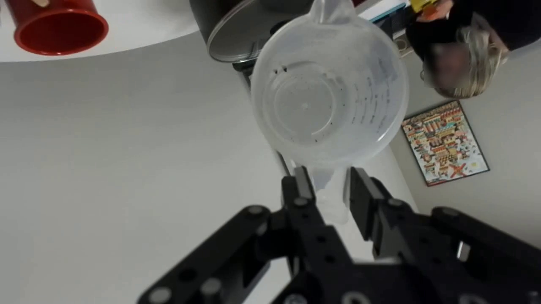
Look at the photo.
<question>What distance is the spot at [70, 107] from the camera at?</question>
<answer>0.659 m</answer>
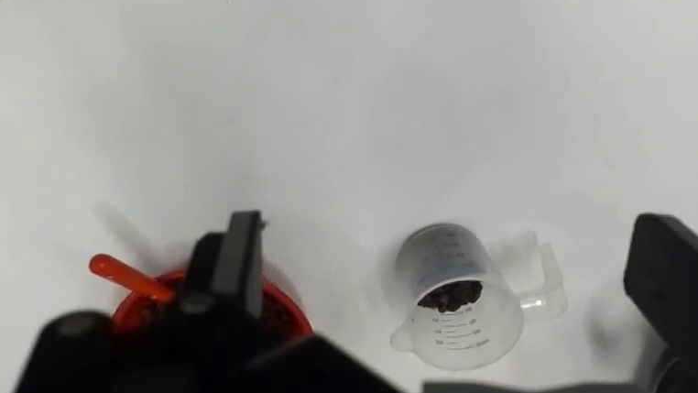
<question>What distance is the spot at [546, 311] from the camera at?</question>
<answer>0.601 m</answer>
